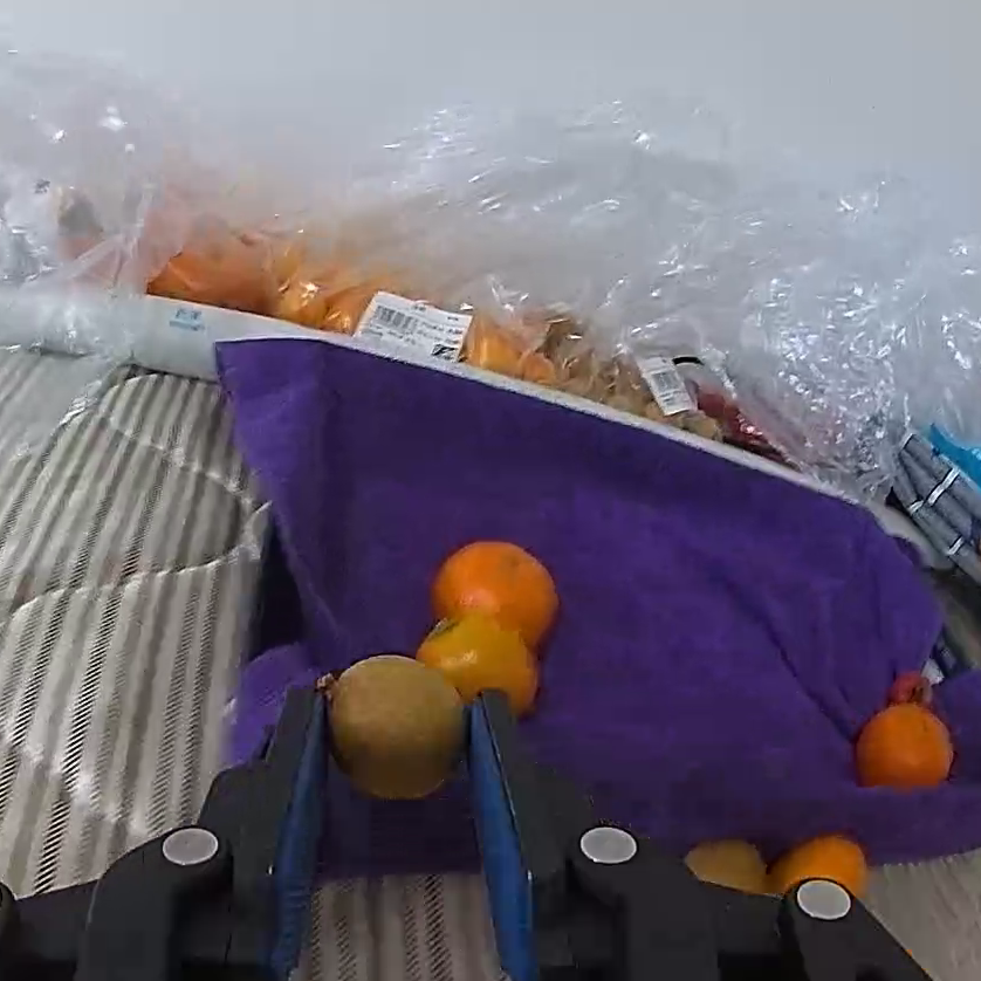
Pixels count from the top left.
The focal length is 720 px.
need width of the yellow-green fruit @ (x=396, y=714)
~2.2 cm.
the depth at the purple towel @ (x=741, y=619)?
~28.7 cm.
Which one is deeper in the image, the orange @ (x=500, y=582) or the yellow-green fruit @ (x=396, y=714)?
The orange.
